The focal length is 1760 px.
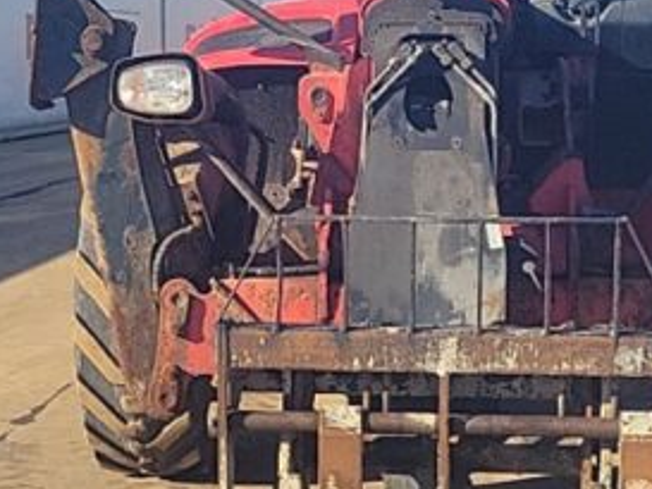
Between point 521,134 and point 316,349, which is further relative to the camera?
point 521,134

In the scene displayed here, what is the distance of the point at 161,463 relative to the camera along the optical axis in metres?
6.50

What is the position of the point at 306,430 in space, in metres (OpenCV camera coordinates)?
(-0.05, 0.51, 4.82)

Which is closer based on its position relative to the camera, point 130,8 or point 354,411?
point 354,411

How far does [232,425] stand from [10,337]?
210 inches

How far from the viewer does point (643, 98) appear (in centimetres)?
695

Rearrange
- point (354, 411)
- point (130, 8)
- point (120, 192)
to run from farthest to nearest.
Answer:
1. point (130, 8)
2. point (120, 192)
3. point (354, 411)

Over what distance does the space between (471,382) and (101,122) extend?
167cm

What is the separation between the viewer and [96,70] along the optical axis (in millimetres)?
5678

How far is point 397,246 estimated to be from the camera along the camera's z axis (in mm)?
4943

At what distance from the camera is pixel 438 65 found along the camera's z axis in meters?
5.19

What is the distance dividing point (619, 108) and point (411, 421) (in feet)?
8.45

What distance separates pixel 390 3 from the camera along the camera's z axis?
213 inches

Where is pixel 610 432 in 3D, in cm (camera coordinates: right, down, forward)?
(75, 50, 462)

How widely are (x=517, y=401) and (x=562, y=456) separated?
596 mm

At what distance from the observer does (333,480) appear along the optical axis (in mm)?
4701

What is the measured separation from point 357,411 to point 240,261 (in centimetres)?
152

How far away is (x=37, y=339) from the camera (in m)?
9.83

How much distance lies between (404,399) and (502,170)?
1.06 metres

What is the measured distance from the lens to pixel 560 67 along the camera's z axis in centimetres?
634

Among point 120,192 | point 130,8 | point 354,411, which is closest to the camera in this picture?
point 354,411

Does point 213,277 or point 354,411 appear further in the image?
point 213,277

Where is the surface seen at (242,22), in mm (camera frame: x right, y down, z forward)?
(-400, -1064, 8481)
